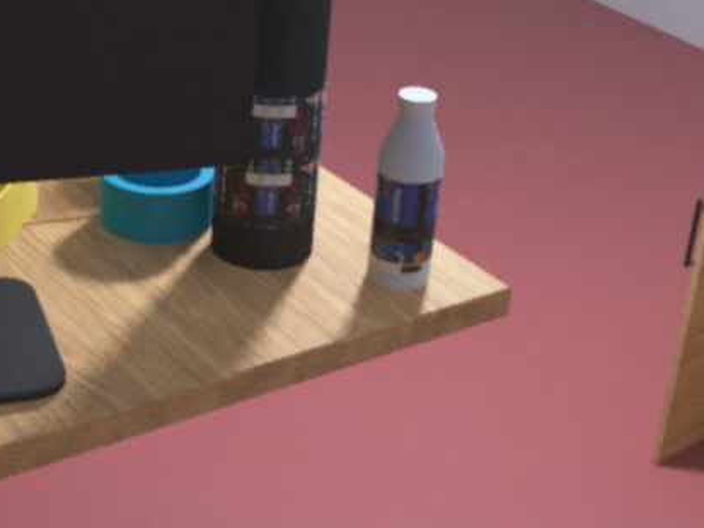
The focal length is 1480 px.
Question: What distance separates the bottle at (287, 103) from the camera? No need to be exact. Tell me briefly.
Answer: Close to 46 inches.

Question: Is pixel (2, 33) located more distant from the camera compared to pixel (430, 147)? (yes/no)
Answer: No.

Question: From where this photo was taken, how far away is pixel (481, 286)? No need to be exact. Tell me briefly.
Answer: Looks like 49 inches.

